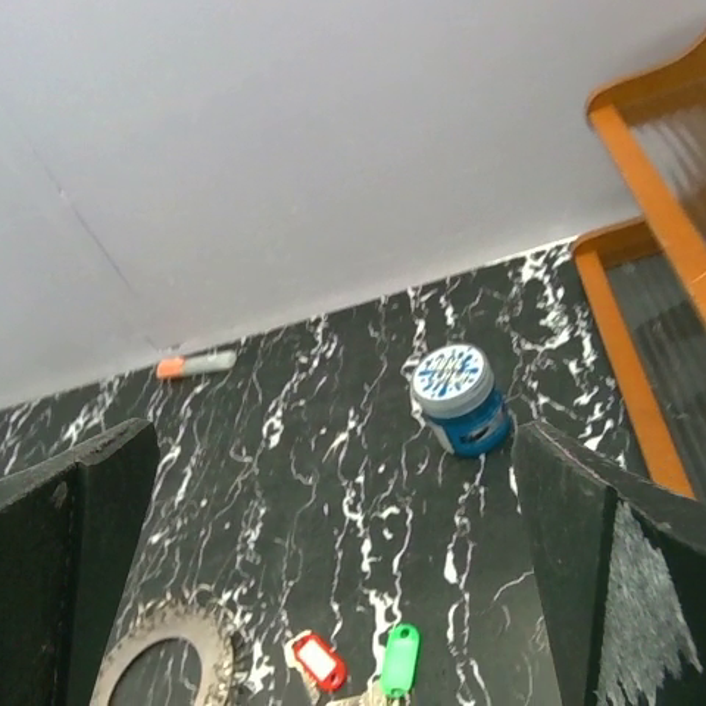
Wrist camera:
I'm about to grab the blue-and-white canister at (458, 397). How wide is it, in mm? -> 59 mm
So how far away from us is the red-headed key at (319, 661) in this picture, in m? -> 0.45 m
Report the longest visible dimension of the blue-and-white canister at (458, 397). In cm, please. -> 9 cm
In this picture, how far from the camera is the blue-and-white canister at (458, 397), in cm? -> 48 cm
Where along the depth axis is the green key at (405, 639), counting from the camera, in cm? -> 43 cm
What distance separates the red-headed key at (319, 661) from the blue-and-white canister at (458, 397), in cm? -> 21 cm
